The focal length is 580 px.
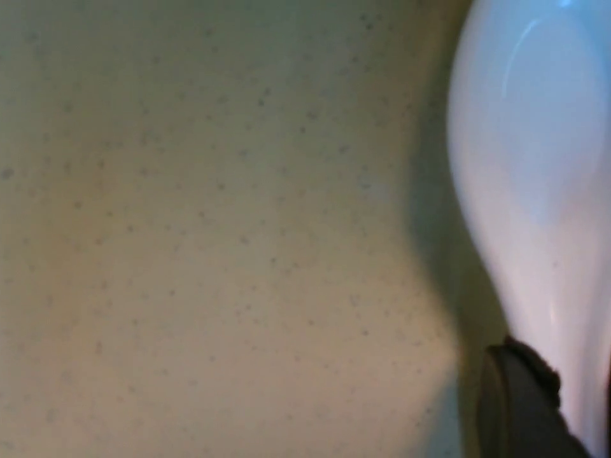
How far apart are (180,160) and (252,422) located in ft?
0.171

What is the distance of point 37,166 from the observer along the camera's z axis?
0.096 m

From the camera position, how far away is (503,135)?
4.05 inches

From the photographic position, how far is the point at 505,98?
4.01 inches

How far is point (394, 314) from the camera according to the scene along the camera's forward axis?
0.112 metres

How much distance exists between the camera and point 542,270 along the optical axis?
0.350 feet

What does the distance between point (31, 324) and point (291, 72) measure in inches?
2.41

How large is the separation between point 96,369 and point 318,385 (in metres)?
0.041

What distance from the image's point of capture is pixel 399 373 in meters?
0.116

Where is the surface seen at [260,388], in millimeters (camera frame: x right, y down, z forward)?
(-9, 31, 112)

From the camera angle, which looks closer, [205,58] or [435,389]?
[205,58]

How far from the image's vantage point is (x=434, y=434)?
12.0 centimetres

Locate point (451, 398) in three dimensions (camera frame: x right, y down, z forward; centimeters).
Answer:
(3.1, 3.6, 11.9)

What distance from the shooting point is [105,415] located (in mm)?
108

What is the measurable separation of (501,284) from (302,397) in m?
0.044

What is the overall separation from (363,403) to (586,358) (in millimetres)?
44

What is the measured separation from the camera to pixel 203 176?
0.329 ft

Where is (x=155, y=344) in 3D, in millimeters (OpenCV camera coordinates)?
(-27, 21, 106)
